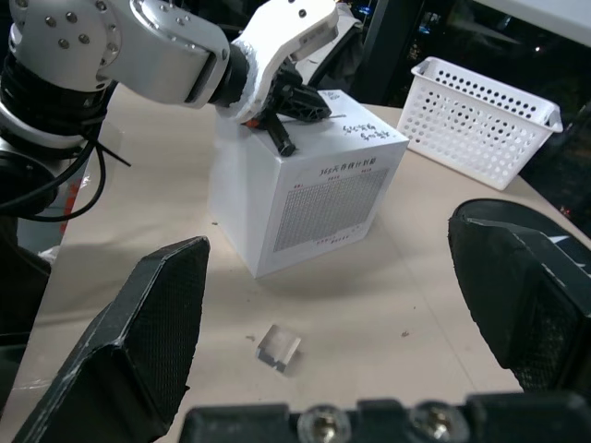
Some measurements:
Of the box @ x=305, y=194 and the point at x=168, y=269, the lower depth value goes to the point at x=168, y=269.
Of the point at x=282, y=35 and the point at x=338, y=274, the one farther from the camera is the point at x=338, y=274.
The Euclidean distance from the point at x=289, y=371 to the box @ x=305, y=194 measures sixteen centimetres.
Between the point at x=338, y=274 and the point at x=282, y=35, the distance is twenty-six centimetres.
